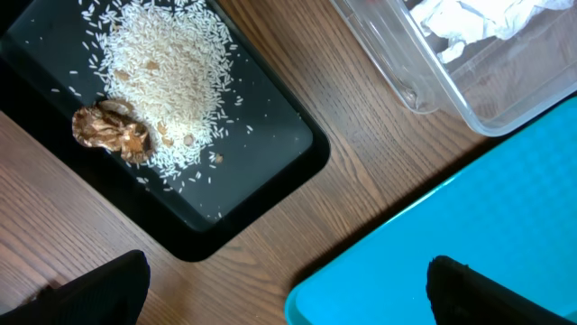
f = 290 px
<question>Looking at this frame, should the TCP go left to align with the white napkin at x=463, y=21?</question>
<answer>No.</answer>
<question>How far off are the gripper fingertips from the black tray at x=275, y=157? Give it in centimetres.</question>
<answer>Approx. 20 cm.</answer>
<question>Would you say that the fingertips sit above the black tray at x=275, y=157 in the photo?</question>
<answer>No.</answer>
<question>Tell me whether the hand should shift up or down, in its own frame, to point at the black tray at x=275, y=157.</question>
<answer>Down.</answer>
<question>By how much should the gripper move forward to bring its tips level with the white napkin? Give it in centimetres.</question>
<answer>Approx. 18 cm.</answer>
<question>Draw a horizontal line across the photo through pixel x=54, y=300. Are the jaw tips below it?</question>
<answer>No.</answer>
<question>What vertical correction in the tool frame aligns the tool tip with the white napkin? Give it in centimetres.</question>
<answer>Up: 7 cm.</answer>
